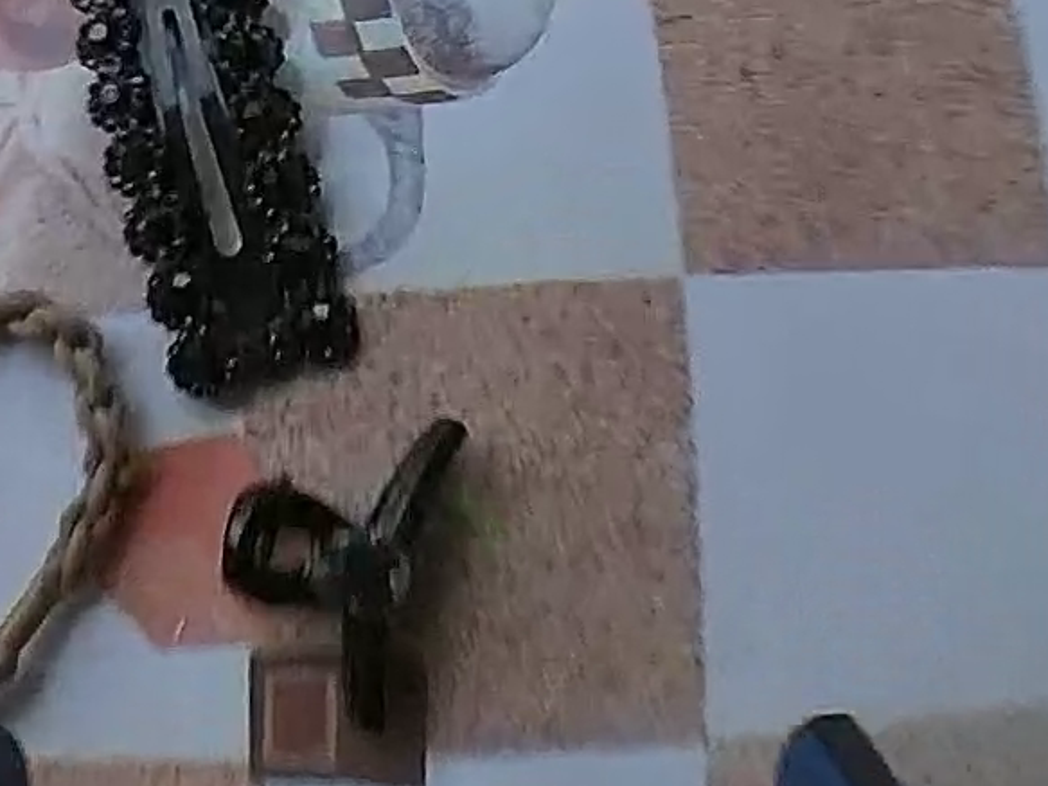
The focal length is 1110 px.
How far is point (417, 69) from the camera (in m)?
0.157
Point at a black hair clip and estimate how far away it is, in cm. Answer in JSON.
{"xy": [293, 549], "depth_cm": 15.2}
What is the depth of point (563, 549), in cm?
15.3
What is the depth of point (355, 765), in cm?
15.4
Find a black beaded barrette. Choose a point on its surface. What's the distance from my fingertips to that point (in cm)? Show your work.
Where the fingertips would meet: at (408, 746), depth ≈ 12.9 cm
Black beaded barrette: at (213, 175), depth ≈ 15.3 cm
Ahead = object depth - fingertip depth = 15.3 - 12.9 = 2.4 cm
Right of the fingertips ≈ -2.8 cm
Down from the fingertips ≈ -7.4 cm
Straight-line distance = √(ahead² + right² + down²) = √(2.4² + (-2.8)² + (-7.4)²) = 8.3 cm
